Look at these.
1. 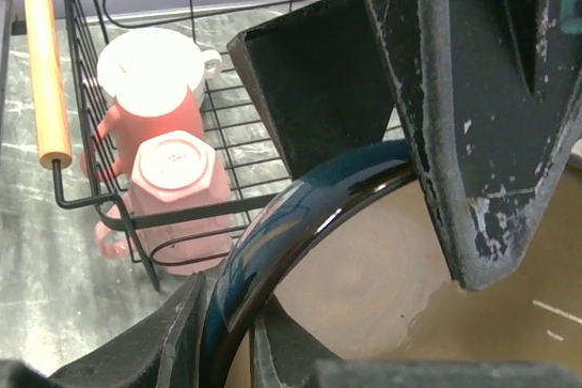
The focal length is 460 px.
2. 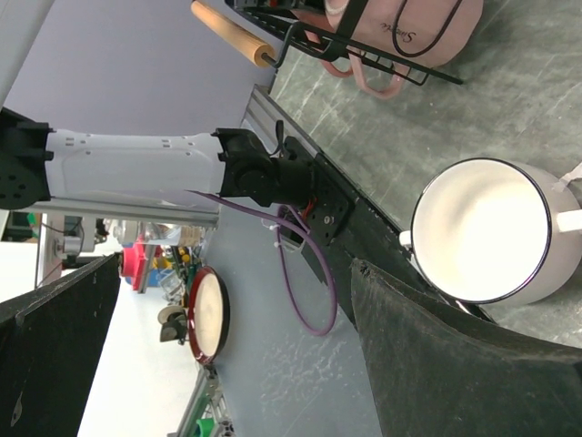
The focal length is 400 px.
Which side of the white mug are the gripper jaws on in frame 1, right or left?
right
